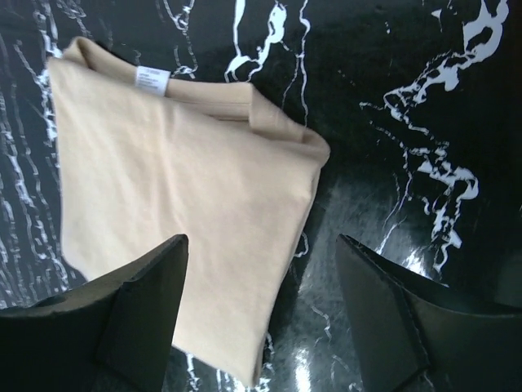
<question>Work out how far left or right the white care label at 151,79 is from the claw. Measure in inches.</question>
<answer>left: 3</answer>
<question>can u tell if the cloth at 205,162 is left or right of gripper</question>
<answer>left</answer>
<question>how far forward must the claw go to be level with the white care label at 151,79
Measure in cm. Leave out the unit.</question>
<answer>14</answer>
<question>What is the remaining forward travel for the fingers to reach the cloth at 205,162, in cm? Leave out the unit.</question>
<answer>7</answer>
